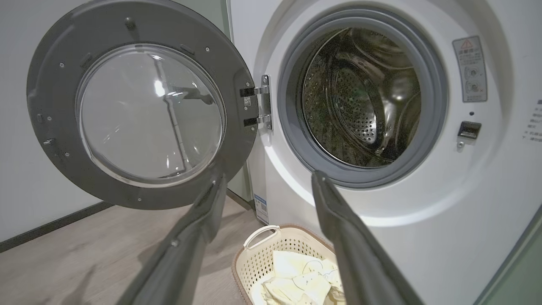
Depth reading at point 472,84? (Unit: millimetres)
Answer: approximately 247 millimetres
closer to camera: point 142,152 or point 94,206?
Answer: point 142,152
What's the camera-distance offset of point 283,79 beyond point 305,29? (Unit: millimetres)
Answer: approximately 77 millimetres
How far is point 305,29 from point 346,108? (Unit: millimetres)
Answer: approximately 351 millimetres
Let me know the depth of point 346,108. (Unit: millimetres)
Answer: approximately 673 millimetres
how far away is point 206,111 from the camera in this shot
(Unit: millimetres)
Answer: approximately 466 millimetres
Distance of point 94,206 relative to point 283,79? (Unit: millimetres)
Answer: approximately 1095 millimetres
